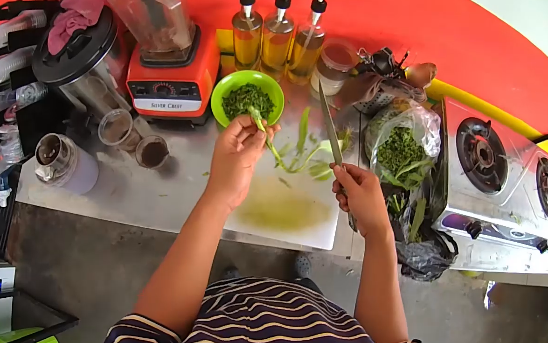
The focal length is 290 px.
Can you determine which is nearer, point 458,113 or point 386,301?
point 386,301

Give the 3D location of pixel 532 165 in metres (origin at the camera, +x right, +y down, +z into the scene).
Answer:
(0.867, -0.058, 0.666)

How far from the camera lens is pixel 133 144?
0.64 metres

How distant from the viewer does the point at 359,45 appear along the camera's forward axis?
63.2 centimetres

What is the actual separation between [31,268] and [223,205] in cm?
166.4

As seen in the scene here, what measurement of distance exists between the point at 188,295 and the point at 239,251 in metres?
1.00

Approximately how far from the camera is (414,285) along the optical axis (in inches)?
56.92

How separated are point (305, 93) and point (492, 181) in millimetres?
604

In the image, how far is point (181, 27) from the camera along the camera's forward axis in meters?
0.42

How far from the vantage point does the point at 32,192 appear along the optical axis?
60.3cm

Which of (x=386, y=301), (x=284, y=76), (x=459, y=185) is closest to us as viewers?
(x=386, y=301)

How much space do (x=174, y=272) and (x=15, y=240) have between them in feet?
5.61

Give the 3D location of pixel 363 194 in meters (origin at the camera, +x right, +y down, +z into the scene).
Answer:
(0.150, 0.036, 0.461)

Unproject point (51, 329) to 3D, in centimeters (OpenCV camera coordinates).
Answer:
(-118.1, 79.4, 99.0)

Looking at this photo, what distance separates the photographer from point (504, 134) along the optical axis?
0.69 m

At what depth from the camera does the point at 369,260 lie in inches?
17.41

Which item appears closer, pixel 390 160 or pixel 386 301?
pixel 386 301

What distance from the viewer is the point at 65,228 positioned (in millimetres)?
1302

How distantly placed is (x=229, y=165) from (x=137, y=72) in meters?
0.36

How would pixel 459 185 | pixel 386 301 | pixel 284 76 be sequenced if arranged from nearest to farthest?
pixel 386 301 → pixel 459 185 → pixel 284 76

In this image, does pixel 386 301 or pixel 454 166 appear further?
pixel 454 166

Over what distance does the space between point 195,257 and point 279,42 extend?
1.608ft

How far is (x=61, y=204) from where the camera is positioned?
0.62 metres
